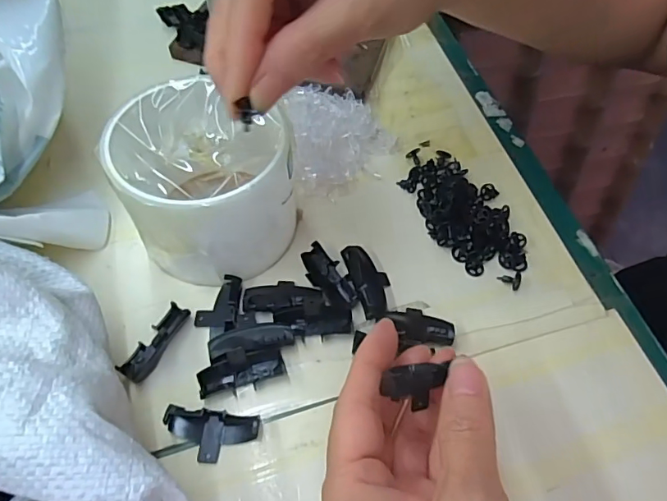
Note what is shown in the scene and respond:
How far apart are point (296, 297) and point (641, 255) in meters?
1.317

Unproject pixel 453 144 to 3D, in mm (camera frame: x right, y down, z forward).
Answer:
(84, -74, 337)

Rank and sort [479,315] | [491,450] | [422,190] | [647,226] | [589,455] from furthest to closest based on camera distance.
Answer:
1. [647,226]
2. [422,190]
3. [479,315]
4. [589,455]
5. [491,450]

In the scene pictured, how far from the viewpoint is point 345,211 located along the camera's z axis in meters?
0.303

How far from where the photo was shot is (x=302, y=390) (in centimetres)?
24.4

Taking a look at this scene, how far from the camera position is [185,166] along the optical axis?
22.8 centimetres

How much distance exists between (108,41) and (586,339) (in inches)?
15.77

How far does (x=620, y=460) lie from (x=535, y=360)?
0.058m

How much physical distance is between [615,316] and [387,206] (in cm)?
14.6

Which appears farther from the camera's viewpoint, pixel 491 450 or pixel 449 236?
pixel 449 236

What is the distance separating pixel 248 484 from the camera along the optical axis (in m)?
0.222

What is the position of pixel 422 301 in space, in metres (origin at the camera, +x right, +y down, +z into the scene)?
(0.050, 0.029, 0.271)

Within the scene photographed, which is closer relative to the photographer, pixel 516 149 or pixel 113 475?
pixel 113 475

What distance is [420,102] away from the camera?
1.172ft

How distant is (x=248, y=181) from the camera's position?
22.1 centimetres

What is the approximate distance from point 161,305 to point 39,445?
0.364 ft

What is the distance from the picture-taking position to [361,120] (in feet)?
1.099

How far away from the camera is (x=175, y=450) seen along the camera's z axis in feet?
0.749

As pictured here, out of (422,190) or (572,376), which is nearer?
(572,376)

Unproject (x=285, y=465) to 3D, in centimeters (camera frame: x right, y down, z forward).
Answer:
(-2.2, 9.8, 22.6)

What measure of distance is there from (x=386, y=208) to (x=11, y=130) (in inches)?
8.07

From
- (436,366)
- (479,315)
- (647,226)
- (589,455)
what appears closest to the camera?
(436,366)

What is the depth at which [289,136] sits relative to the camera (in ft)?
0.782
